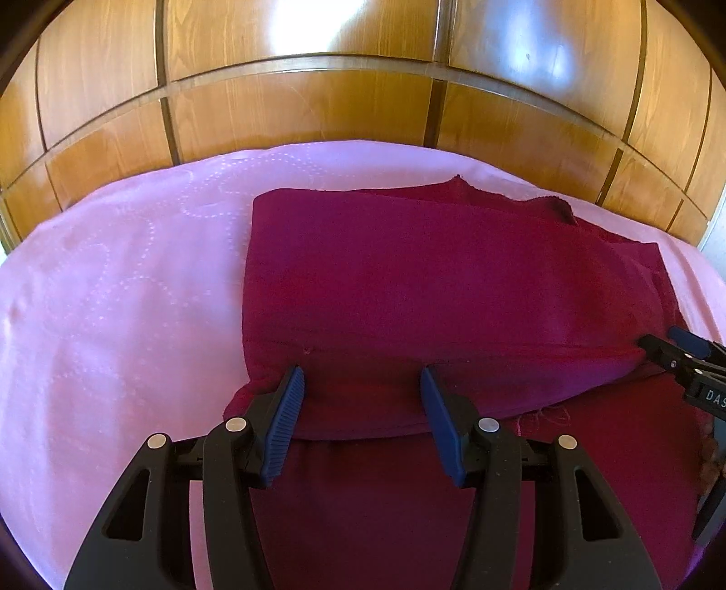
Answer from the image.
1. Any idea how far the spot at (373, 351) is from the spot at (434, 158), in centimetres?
30 centimetres
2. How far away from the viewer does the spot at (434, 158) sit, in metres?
0.32 metres
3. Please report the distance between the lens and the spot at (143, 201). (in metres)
0.24 metres
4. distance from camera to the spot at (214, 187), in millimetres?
251 millimetres
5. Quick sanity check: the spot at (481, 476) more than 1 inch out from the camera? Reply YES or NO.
YES
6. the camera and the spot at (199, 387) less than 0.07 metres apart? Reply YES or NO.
NO
